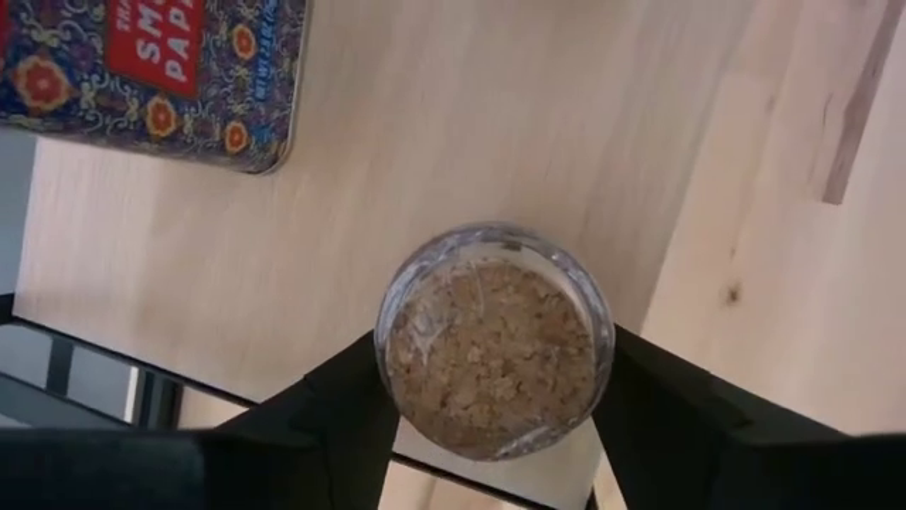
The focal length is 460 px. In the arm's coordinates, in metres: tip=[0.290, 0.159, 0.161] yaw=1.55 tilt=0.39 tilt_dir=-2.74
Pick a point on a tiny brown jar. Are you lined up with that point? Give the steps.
Tiny brown jar: pixel (494, 339)
Where the gripper would land: (499, 339)
Error right in the picture ≈ 0.002 m
Error up in the picture ≈ 0.006 m
Picture right, in the arm's axes = (cos(yaw), sin(yaw)) = (cos(1.55), sin(1.55)) = (0.021, 1.000)
Picture up, in the arm's axes = (-sin(yaw), cos(yaw)) = (-1.000, 0.021)
Move = error right × picture right + error up × picture up = 0.002 × (0.021, 1.000) + 0.006 × (-1.000, 0.021) = (-0.006, 0.002) m
Target = tip + move = (0.290, 0.159) + (-0.006, 0.002) = (0.284, 0.161) m
Distance to move = √((-0.006)² + 0.002²) = 0.006 m
Lined up (within 0.02 m)? 0.006 < 0.02, so yes
